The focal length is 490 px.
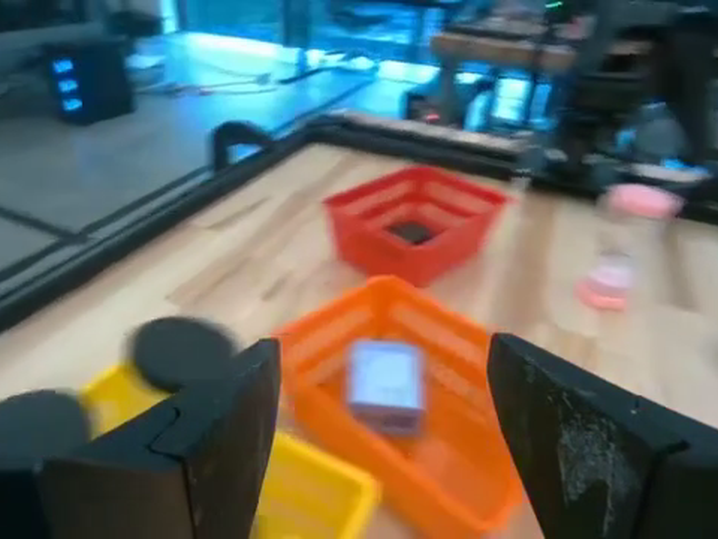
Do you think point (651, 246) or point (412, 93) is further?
point (412, 93)

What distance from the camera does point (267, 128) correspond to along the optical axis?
11.535 ft

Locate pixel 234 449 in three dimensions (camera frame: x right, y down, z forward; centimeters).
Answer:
(-1.9, 2.7, 7.3)

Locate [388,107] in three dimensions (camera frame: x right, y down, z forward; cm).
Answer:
(22.1, -124.5, 373.5)

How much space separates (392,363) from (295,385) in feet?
0.243

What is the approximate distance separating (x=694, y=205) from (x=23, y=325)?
71.0 cm

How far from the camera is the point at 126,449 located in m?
0.057

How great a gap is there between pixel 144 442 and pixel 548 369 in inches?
2.59

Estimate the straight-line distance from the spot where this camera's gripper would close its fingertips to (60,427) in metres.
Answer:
0.128

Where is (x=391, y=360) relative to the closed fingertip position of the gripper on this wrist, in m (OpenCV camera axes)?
(0.013, 0.038, 0.200)

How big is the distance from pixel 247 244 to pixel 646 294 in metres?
0.380

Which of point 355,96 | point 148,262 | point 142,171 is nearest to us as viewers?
point 148,262

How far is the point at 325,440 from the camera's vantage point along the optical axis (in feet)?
0.877

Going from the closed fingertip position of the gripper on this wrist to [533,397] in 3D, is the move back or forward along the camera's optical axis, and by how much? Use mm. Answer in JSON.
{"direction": "back", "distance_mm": 24}

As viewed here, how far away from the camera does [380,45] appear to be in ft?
15.565

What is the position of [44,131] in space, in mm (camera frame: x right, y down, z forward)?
(-2142, -941, 3216)

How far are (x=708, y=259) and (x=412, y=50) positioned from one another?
4.672 m

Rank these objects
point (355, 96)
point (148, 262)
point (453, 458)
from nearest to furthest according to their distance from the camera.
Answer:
point (453, 458) → point (148, 262) → point (355, 96)

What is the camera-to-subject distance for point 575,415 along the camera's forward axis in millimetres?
74

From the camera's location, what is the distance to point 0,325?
1.132 ft

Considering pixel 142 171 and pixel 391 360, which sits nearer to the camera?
pixel 391 360

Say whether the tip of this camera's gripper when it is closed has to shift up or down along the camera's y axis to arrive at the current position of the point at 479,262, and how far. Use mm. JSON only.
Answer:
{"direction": "up", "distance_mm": 27}

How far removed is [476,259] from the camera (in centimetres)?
48.3

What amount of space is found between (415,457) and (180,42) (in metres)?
5.842

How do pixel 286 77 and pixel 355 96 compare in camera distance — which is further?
pixel 286 77

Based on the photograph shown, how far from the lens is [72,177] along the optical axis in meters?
2.651

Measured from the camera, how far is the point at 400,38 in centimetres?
465.8
